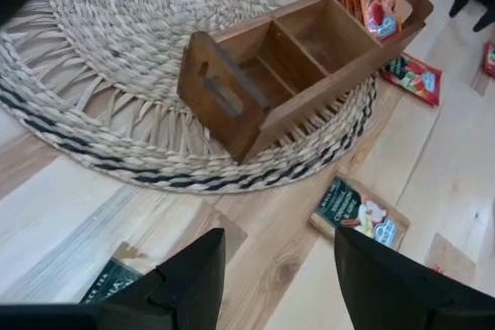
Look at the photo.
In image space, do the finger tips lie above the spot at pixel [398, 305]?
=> yes
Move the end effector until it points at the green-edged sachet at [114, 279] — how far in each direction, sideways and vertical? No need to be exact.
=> left 4 inches; down 2 inches
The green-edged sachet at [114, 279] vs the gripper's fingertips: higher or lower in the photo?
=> lower
